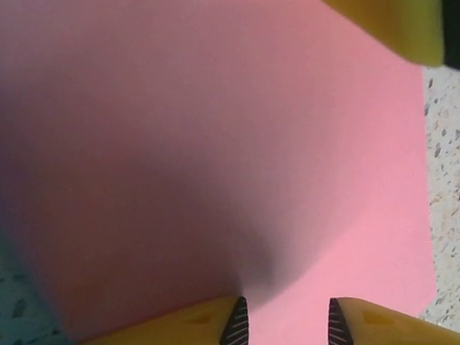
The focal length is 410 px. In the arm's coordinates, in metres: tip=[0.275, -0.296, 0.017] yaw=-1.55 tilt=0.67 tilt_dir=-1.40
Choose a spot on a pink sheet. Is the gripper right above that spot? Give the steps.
Pink sheet: at (179, 133)
Where the gripper would land: (269, 300)
Offset right in the image ≈ -0.018 m
Offset up in the image ≈ 0.044 m
Image right, in the arm's axes = (cos(yaw), sin(yaw)) = (cos(-1.55), sin(-1.55)) = (0.021, -1.000)
Image up, in the arm's axes = (-sin(yaw), cos(yaw)) = (1.000, 0.021)
Move = offset right * image right + offset up * image up = -0.018 * (0.021, -1.000) + 0.044 * (1.000, 0.021) = (0.044, 0.019) m
Target = tip + move = (0.275, -0.296) + (0.044, 0.019) = (0.319, -0.277) m
Distance to move = sqrt(0.044^2 + 0.019^2) = 0.048 m
Lined up (within 0.02 m)? 0.048 >= 0.02, so no
